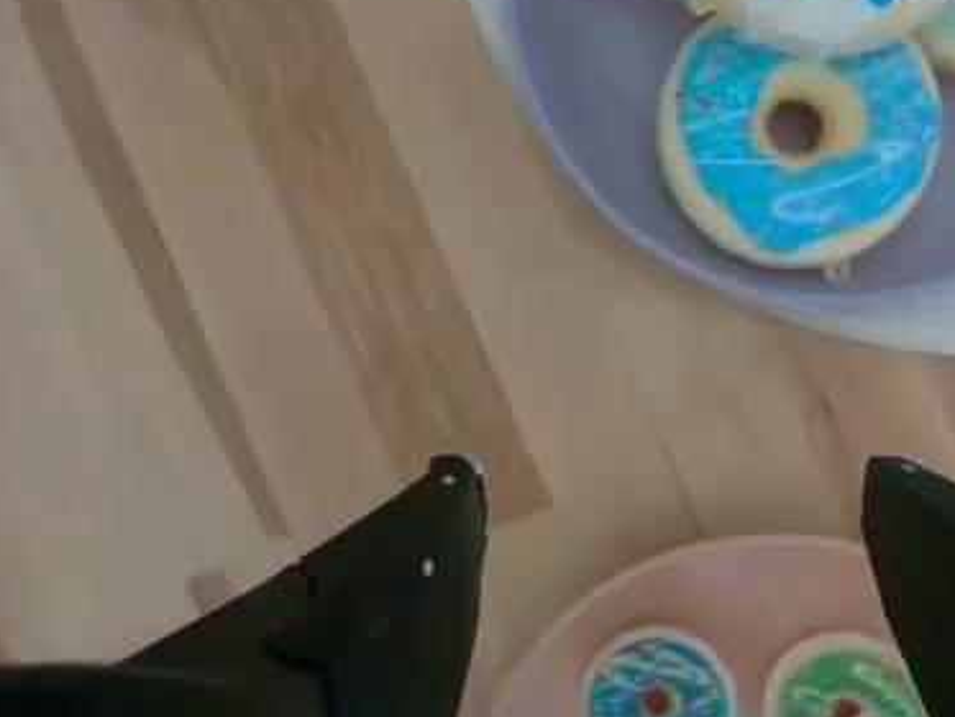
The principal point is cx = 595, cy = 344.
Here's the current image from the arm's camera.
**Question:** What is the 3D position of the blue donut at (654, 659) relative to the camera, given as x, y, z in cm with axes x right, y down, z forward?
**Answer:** [1.8, 9.8, 26.1]

